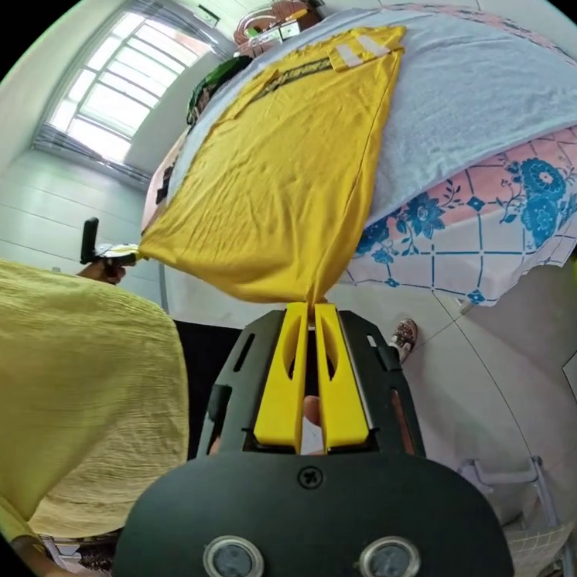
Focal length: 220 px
What is the Euclidean distance between the point at (267, 418) and the point at (202, 223)? In m, please. Number only. Answer: 0.430
How far apart are the point at (153, 184) and the point at (213, 258) in real space, point to point? In m, please. Number only. Answer: 3.066
Need the farther of the point at (153, 184) and the point at (267, 418) from the camera. Answer: point at (153, 184)
